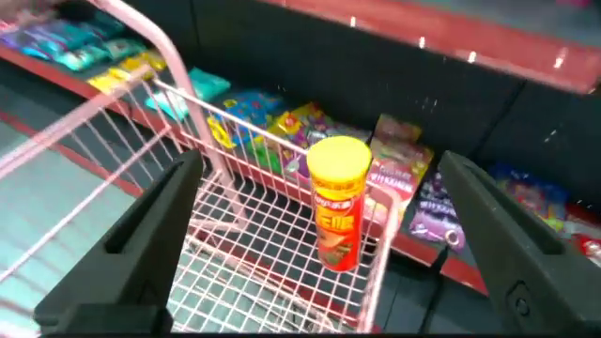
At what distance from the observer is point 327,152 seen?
13.79 inches

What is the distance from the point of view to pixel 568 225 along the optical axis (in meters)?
0.65

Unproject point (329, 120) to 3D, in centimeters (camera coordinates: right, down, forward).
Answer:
(7.3, -15.3, 85.2)

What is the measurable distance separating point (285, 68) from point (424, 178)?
47.6 cm

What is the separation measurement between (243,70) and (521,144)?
2.502 feet

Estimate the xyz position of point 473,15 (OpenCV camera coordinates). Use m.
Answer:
(0.202, -0.190, 0.360)

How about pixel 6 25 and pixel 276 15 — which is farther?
pixel 6 25

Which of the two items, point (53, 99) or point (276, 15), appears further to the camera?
point (53, 99)

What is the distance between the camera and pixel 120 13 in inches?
18.41

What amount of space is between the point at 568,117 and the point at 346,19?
0.54 m

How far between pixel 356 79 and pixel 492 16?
1.413 feet

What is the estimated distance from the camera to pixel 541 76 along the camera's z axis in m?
0.34

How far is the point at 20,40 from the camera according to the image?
3.294ft

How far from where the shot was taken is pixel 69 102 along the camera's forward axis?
149.9 centimetres

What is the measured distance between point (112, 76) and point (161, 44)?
572 millimetres

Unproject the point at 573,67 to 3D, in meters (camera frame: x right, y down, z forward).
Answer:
(0.289, -0.117, 0.328)

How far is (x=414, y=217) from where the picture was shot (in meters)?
0.65

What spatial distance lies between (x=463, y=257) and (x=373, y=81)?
45.3 cm

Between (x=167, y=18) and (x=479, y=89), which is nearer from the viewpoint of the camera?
(x=479, y=89)

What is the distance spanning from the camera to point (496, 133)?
0.71m

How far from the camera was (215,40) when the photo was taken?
91.1 cm

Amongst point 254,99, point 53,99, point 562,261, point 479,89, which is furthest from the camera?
point 53,99

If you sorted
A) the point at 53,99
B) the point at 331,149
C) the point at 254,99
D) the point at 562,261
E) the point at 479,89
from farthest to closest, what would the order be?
the point at 53,99
the point at 254,99
the point at 479,89
the point at 331,149
the point at 562,261
